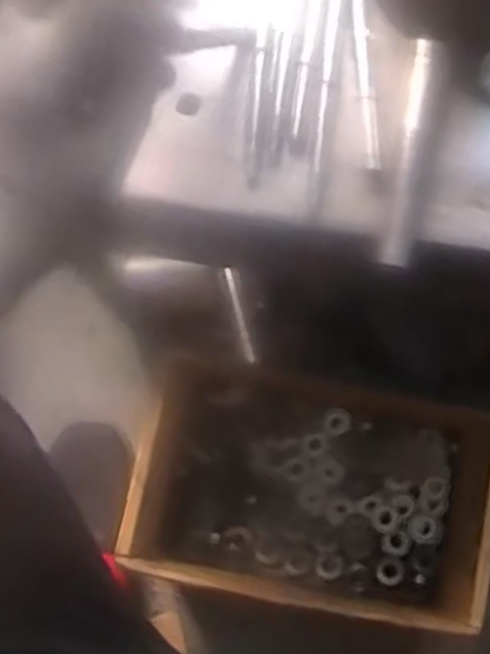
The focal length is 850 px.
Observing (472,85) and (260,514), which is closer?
(472,85)

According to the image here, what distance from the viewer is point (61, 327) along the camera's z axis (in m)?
0.911

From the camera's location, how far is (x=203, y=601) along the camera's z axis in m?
0.870

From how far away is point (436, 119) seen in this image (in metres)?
0.482

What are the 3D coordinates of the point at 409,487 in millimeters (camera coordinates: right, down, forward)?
(161, 158, 818)

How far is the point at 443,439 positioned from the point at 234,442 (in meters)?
0.209

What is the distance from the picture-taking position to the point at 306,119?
502mm

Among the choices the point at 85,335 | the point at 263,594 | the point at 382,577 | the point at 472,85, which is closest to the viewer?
the point at 472,85

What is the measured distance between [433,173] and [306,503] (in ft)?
1.435

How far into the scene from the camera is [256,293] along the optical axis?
33.77 inches

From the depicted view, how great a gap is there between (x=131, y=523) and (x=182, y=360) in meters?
0.187

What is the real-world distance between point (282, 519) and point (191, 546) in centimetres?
9.2

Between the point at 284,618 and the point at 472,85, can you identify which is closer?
the point at 472,85

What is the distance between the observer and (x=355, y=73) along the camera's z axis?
0.500m

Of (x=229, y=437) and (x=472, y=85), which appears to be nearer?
(x=472, y=85)

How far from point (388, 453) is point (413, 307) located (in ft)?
0.484

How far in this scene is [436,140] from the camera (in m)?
0.484

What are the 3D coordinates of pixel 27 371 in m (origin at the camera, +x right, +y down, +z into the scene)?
(-0.231, 0.048, 0.913)

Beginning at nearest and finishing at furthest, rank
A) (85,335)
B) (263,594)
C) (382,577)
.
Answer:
(263,594) < (382,577) < (85,335)

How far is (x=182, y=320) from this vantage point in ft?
2.671

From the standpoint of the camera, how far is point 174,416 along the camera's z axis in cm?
84.3

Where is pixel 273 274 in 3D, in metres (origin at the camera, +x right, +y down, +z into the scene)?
(0.029, -0.053, 0.859)

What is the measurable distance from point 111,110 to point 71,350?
0.550 meters
